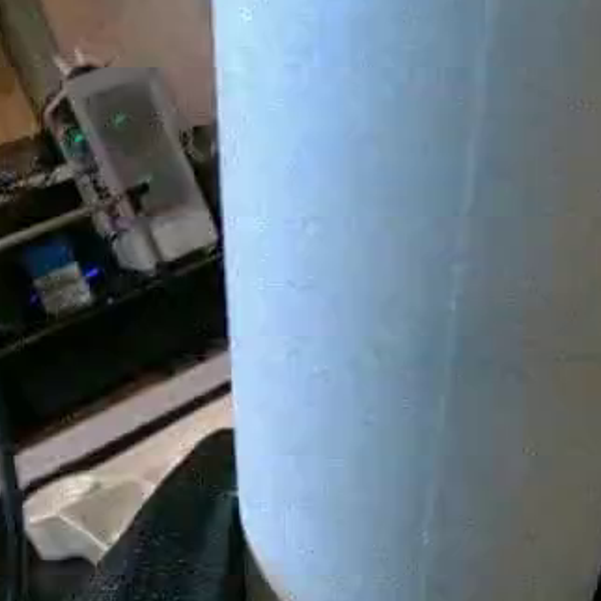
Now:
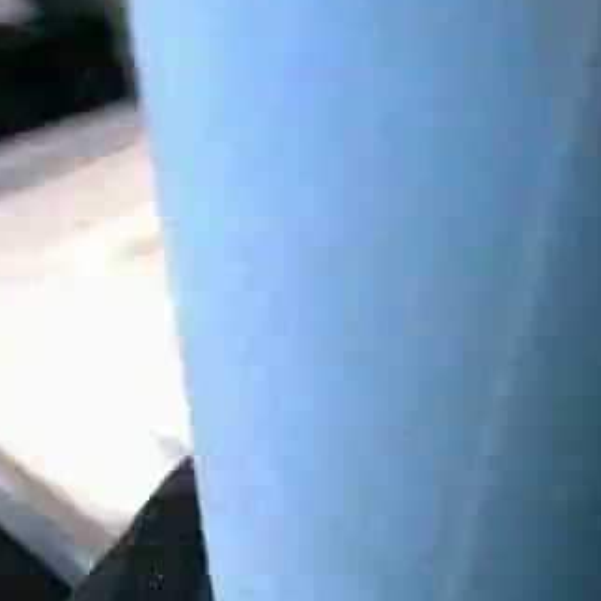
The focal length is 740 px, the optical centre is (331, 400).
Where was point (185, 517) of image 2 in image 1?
on the gripper
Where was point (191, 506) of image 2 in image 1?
on the gripper
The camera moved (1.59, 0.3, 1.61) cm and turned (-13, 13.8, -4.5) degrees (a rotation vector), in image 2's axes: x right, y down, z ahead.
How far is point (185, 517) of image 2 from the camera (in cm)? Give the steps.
In image 1: it moves with the camera, so can't triangulate
Depth by eye ≈ 8.1 cm
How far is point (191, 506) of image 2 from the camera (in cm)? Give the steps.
In image 1: it moves with the camera, so can't triangulate
Depth by eye ≈ 8.2 cm
